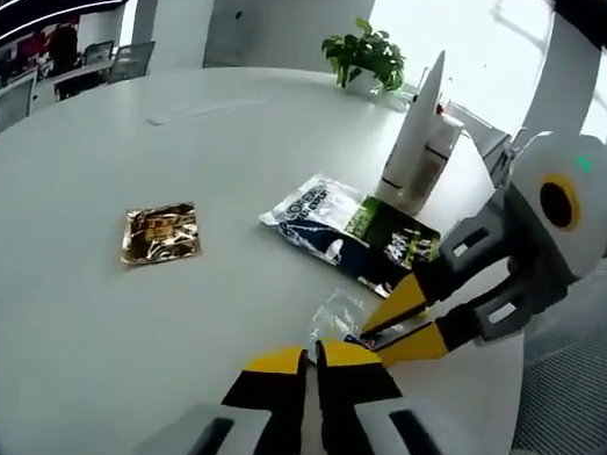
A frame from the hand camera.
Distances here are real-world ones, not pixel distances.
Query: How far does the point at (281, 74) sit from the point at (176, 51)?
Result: Approx. 209.4 cm.
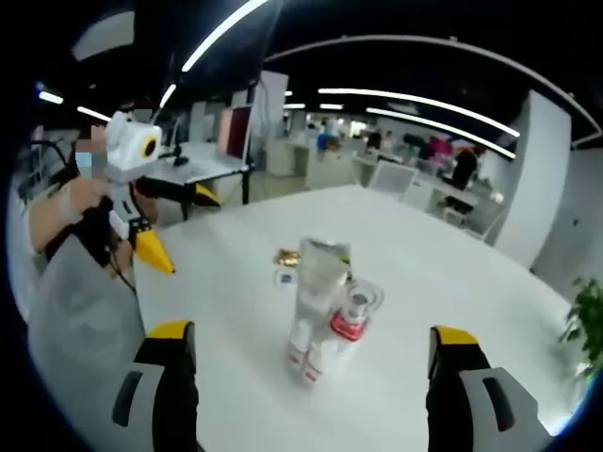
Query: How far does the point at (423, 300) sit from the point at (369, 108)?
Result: Approx. 441.6 cm.
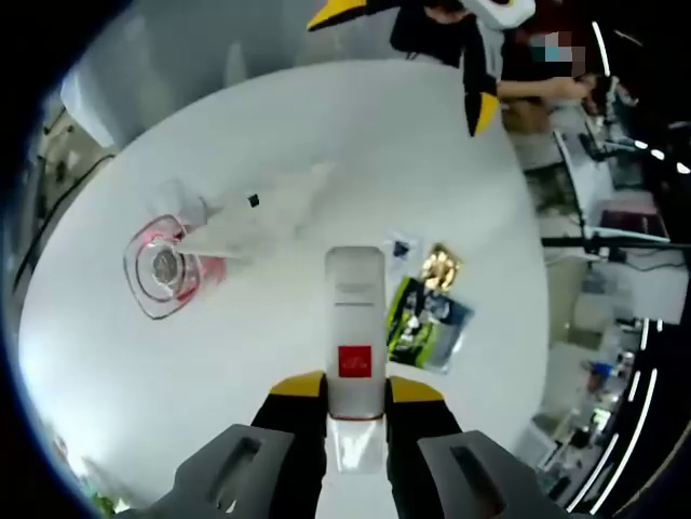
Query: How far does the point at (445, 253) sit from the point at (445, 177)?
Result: Approx. 11.9 cm.
